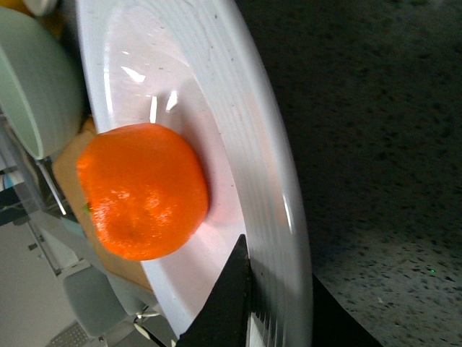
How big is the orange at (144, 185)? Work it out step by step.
Physical size ≈ 6.7 cm
Endpoints: (125, 126), (166, 254)
Size in pixels = √((166 - 125)² + (254 - 126)²) = 134 px
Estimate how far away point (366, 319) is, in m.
0.13
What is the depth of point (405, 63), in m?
0.08
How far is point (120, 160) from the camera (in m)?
0.13
